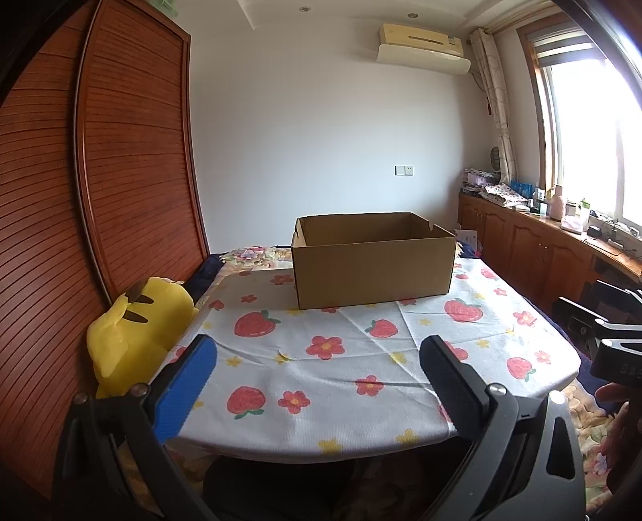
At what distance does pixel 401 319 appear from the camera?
1.307 ft

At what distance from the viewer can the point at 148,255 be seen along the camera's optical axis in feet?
2.46

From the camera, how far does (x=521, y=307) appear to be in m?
0.37

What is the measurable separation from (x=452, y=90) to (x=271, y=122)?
1.74 metres

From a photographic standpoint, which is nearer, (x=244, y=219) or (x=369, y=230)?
(x=369, y=230)

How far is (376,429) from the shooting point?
0.22m

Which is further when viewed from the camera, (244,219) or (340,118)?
(244,219)

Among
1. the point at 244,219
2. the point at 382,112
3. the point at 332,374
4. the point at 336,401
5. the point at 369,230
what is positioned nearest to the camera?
the point at 336,401

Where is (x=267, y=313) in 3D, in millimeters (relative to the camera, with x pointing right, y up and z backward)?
(-96, -88, -446)

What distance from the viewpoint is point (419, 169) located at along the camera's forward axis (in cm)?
199.0

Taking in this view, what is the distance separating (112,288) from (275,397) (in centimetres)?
64.5

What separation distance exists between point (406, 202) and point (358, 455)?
221.3 cm

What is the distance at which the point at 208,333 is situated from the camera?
38.5 centimetres

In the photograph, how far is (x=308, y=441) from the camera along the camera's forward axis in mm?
209

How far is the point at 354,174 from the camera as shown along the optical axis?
2.03 metres

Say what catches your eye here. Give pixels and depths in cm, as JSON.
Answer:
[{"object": "strawberry-and-flower cloth", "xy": [321, 361], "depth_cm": 32.6}, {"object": "slatted wooden wardrobe", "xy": [120, 160], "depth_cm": 56.6}, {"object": "open brown cardboard box", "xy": [373, 265], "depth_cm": 41.9}, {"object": "yellow plush toy", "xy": [137, 333], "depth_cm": 48.9}]

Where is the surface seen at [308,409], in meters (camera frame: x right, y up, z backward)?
(-0.013, -0.165, -0.250)

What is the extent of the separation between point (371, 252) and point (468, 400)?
0.35 m
